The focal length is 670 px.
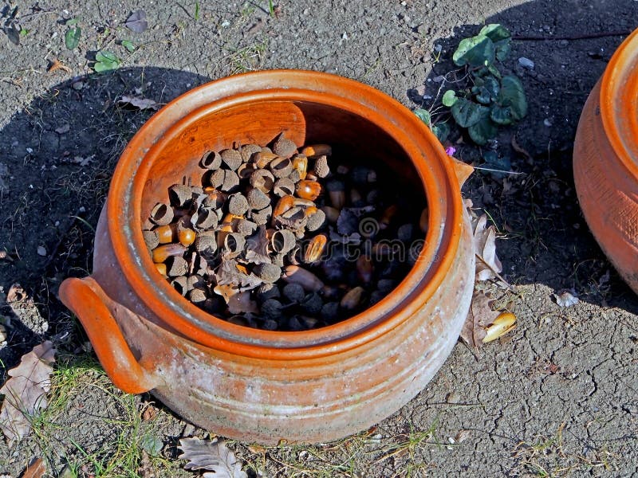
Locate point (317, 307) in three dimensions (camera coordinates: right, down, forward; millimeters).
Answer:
(-5, 261, 2551)

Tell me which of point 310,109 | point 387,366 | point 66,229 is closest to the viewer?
point 387,366

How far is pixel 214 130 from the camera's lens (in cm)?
268

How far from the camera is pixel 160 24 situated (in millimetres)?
3648

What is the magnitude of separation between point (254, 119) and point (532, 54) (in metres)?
1.71

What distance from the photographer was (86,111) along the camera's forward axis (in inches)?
133

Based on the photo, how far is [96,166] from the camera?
10.6 ft

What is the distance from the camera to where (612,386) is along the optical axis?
2816 millimetres

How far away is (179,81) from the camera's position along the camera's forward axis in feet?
11.4

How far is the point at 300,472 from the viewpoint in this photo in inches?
103

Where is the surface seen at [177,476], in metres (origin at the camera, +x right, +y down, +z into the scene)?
(-0.55, 0.92, 2.61)

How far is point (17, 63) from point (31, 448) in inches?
78.3

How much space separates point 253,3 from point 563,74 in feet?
5.61

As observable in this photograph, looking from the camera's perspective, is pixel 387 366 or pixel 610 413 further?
pixel 610 413

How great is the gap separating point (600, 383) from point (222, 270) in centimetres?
164

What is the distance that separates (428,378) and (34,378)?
1595mm

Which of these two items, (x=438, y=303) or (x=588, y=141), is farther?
(x=588, y=141)

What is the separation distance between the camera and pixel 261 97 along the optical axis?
2.53 m

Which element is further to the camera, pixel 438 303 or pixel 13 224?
pixel 13 224

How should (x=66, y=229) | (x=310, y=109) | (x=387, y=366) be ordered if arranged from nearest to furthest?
1. (x=387, y=366)
2. (x=310, y=109)
3. (x=66, y=229)

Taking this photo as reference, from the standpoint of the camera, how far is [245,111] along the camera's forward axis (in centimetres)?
264

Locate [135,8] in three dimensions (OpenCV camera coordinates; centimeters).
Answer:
(-100, -126, 368)

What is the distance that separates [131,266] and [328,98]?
3.16 feet
